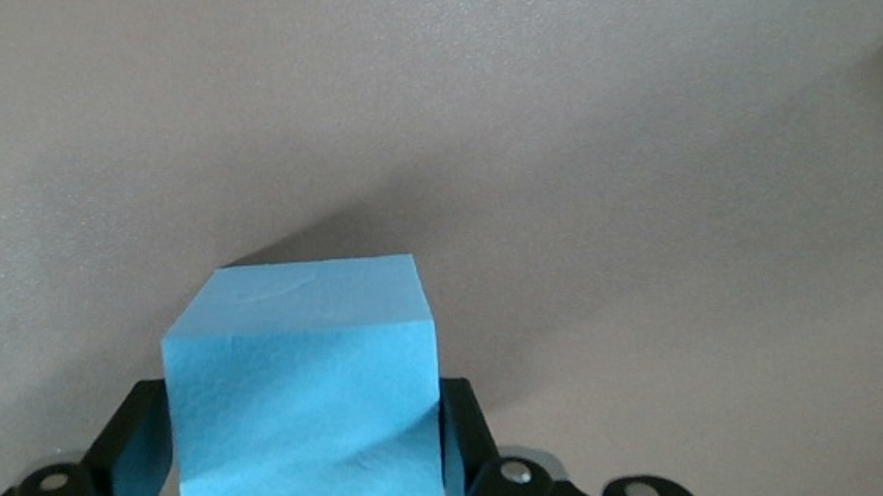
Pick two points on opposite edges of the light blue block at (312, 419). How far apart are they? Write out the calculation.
Physical size: about 5.6 cm
Endpoints: (175, 429), (436, 410)
Size in pixels = sqrt((436 - 175)^2 + (429 - 410)^2) = 262 px
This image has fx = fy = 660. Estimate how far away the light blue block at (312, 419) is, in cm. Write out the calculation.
Distance from the camera = focal length * physical size / size in pixels = 660 * 5.6 / 262 = 14.1 cm
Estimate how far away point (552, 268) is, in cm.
19.8
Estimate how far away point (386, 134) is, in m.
0.195
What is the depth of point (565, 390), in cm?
20.2
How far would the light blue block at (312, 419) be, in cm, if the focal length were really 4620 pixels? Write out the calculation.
Distance from the camera = focal length * physical size / size in pixels = 4620 * 5.6 / 262 = 98.7 cm
